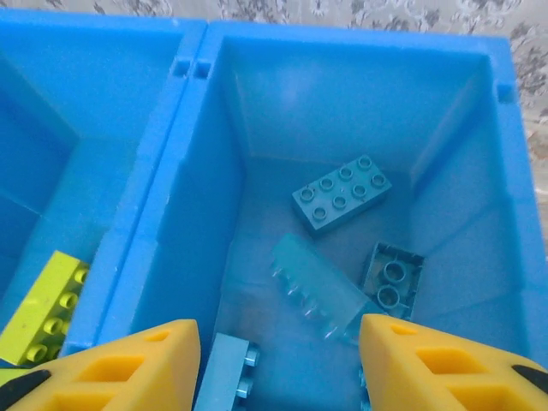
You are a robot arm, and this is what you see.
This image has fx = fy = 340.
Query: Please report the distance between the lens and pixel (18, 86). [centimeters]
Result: 22.5 cm
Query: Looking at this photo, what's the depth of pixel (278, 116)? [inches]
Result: 8.6 in
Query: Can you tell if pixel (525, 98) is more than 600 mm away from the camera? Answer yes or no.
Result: No
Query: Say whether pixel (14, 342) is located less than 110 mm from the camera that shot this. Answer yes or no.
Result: No
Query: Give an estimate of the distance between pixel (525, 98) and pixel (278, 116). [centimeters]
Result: 21.5 cm
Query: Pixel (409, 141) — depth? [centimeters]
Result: 21.8 cm
